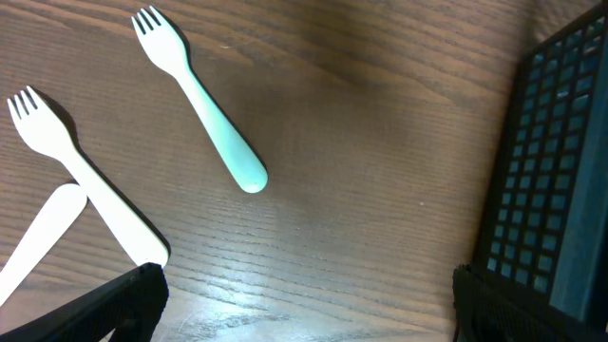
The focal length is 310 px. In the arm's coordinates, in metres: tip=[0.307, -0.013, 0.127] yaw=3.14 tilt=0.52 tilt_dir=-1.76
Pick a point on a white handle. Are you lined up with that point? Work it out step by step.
White handle: at (66, 202)
Going straight down, the gripper lands at: (284, 226)
Offset right in the picture ~ -0.155 m
Offset up in the picture ~ 0.017 m
Picture right, in the arm's axes = (cos(yaw), sin(yaw)) = (cos(3.14), sin(3.14)) = (-1.000, 0.002)
Picture up, in the arm's axes = (-sin(yaw), cos(yaw)) = (-0.002, -1.000)
Move = offset right * picture right + offset up * picture up = -0.155 * (-1.000, 0.002) + 0.017 * (-0.002, -1.000) = (0.155, -0.017) m
New position = tip + move = (0.307, -0.013) + (0.155, -0.017) = (0.462, -0.030) m
Distance to move = sqrt(0.155**2 + (-0.017)**2) = 0.156 m
Lined up (within 0.02 m)? 0.156 >= 0.02, so no
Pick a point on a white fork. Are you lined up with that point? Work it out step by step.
White fork: at (161, 42)
Going straight down, the gripper lands at: (284, 226)
Offset right in the picture ~ -0.090 m
Offset up in the picture ~ 0.132 m
Picture right, in the arm's axes = (cos(yaw), sin(yaw)) = (cos(3.14), sin(3.14)) = (-1.000, 0.002)
Picture up, in the arm's axes = (-sin(yaw), cos(yaw)) = (-0.002, -1.000)
Move = offset right * picture right + offset up * picture up = -0.090 * (-1.000, 0.002) + 0.132 * (-0.002, -1.000) = (0.090, -0.132) m
New position = tip + move = (0.307, -0.013) + (0.090, -0.132) = (0.397, -0.145) m
Distance to move = sqrt(0.090**2 + (-0.132)**2) = 0.160 m
Lined up (within 0.02 m)? 0.160 >= 0.02, so no
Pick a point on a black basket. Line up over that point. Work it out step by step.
Black basket: at (541, 253)
Going straight down, the gripper lands at: (284, 226)
Offset right in the picture ~ 0.148 m
Offset up in the picture ~ -0.009 m
Picture right, in the arm's axes = (cos(yaw), sin(yaw)) = (cos(3.14), sin(3.14)) = (-1.000, 0.002)
Picture up, in the arm's axes = (-sin(yaw), cos(yaw)) = (-0.002, -1.000)
Move = offset right * picture right + offset up * picture up = 0.148 * (-1.000, 0.002) + (-0.009) * (-0.002, -1.000) = (-0.148, 0.009) m
New position = tip + move = (0.307, -0.013) + (-0.148, 0.009) = (0.159, -0.004) m
Distance to move = sqrt((-0.148)**2 + 0.009**2) = 0.148 m
Lined up before moving (within 0.02 m)? 0.148 >= 0.02, so no
